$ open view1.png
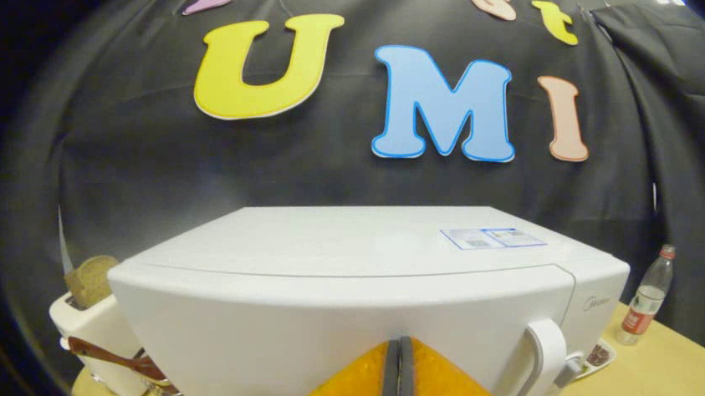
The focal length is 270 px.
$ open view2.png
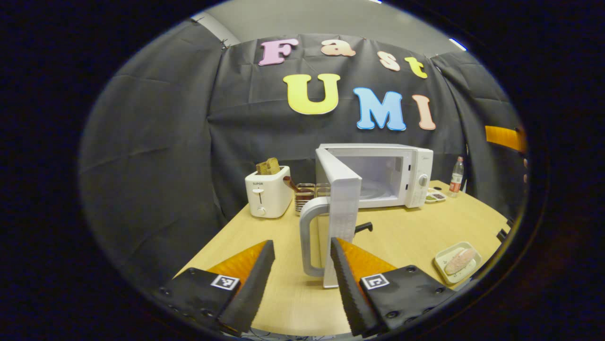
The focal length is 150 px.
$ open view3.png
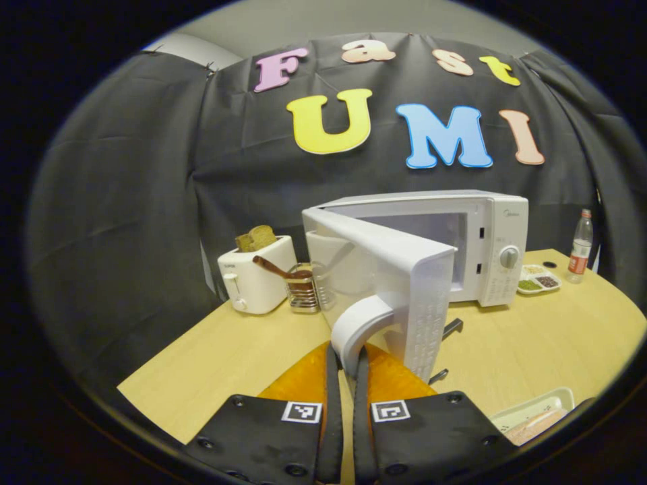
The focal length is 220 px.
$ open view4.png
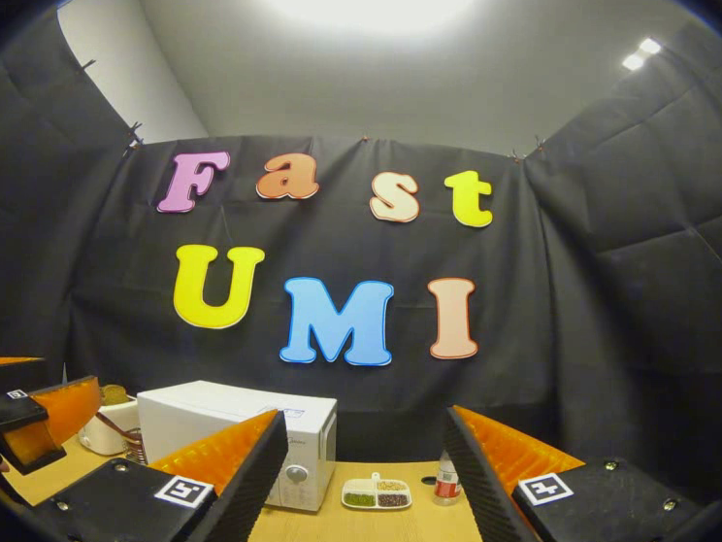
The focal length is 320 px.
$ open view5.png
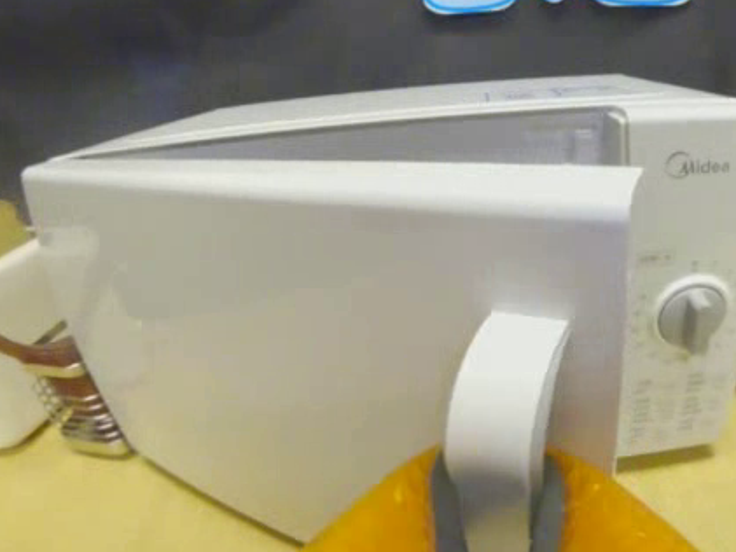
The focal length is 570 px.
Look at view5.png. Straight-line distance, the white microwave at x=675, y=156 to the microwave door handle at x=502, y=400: 18.6cm.
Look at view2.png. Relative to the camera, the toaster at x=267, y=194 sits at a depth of 51.1cm.
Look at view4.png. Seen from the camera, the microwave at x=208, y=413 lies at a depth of 48.4cm.
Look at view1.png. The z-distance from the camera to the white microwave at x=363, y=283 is 14.4cm.
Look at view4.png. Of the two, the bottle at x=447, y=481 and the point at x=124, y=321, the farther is the point at x=124, y=321.
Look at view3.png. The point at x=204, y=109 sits 79.0cm from the camera.
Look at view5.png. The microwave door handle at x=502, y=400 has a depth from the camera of 11.6cm.
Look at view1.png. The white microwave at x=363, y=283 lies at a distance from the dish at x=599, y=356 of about 48.5cm.
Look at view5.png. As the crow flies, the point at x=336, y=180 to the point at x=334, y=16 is 56.9cm.
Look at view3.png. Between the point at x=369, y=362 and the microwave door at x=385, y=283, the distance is 5.4cm.
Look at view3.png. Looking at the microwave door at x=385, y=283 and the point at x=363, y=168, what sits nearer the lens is the microwave door at x=385, y=283.
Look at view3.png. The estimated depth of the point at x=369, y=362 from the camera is 10.2cm.
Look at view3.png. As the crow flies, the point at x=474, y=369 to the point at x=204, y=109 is 146.0cm.
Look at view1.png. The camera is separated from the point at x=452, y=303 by 12.5cm.
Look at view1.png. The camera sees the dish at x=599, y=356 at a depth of 22.5cm.
